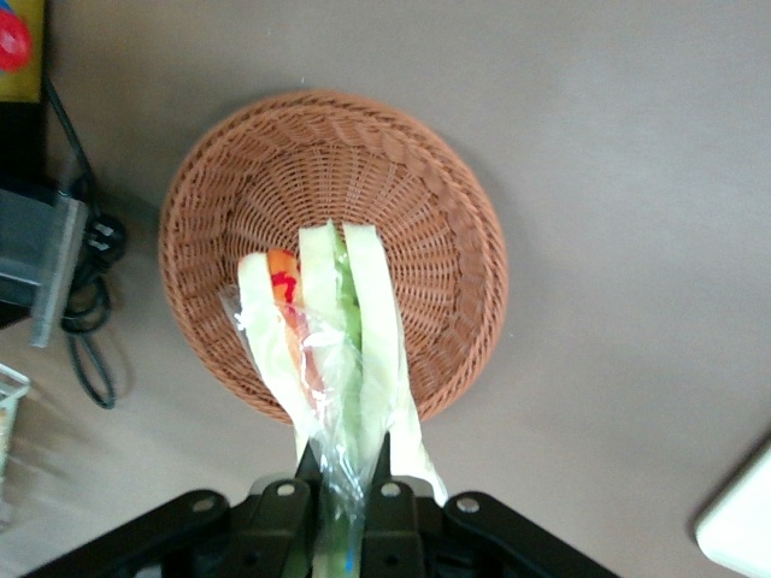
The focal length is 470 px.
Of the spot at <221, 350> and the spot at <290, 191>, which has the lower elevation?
the spot at <290, 191>

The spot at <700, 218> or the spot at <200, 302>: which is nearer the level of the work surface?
the spot at <700, 218>

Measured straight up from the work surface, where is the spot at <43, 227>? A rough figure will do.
63mm

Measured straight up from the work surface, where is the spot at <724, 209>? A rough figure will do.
0mm

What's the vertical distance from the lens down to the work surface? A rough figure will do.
399mm

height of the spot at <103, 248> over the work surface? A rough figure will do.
27mm

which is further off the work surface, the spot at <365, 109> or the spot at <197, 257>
the spot at <365, 109>

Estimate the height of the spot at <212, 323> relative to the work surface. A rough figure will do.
34mm

